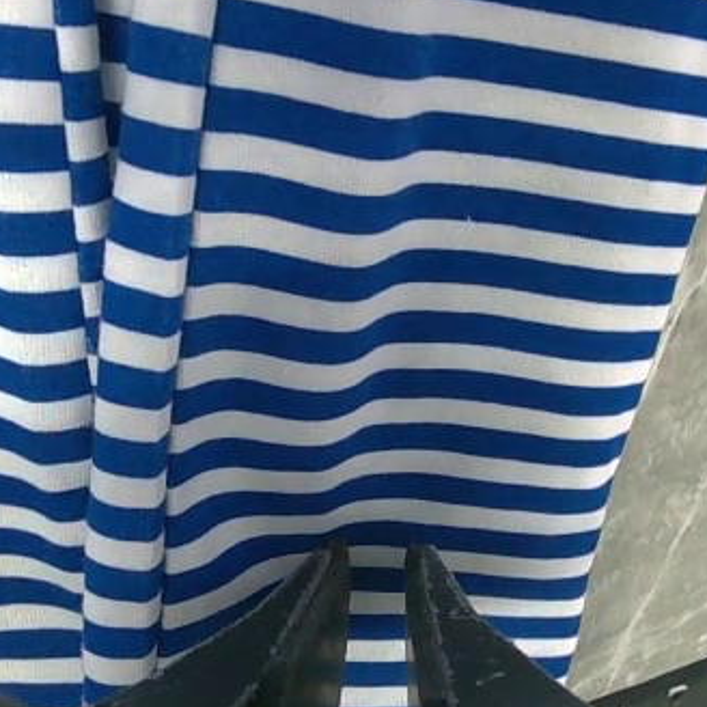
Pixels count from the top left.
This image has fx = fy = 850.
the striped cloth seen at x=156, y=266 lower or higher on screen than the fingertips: higher
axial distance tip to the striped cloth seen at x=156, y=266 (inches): 0.4
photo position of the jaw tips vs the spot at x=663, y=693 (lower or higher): higher
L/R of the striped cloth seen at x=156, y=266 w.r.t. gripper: left
